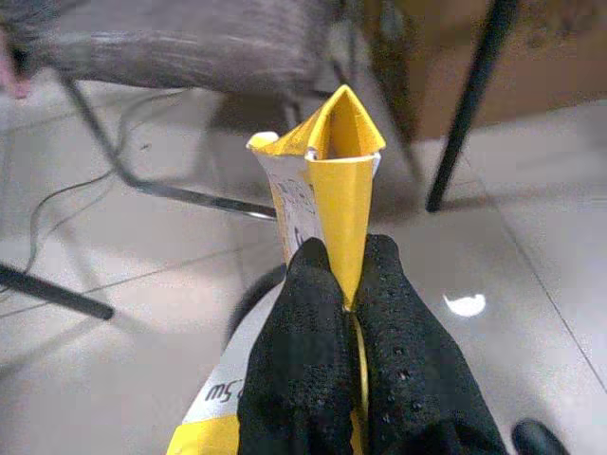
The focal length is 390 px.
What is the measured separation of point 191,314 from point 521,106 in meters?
0.834

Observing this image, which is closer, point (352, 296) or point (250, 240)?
point (352, 296)

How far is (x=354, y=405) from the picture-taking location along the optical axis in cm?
6.3

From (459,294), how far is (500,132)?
0.406 m

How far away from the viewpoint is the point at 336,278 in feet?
0.248

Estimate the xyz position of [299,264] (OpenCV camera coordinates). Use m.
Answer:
(-0.001, 0.008, 0.078)

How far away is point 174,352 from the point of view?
2.411 ft

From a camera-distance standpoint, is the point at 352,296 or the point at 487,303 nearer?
the point at 352,296

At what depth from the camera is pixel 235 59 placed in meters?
0.468

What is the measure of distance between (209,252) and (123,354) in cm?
25.3

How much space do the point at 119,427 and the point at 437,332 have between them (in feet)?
2.595

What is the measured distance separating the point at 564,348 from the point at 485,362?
140mm

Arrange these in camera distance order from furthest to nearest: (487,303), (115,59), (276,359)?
(487,303), (115,59), (276,359)

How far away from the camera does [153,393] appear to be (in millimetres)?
704

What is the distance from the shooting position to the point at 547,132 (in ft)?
2.856

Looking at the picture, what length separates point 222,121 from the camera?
962 millimetres

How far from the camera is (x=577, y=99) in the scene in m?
0.867

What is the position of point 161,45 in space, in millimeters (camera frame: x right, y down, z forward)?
(-185, -234, 492)

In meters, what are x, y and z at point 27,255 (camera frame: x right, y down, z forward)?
(-0.629, 0.063, 0.869)

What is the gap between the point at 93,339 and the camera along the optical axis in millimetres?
766

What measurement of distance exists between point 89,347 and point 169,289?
185 millimetres

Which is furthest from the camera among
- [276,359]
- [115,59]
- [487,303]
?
[487,303]
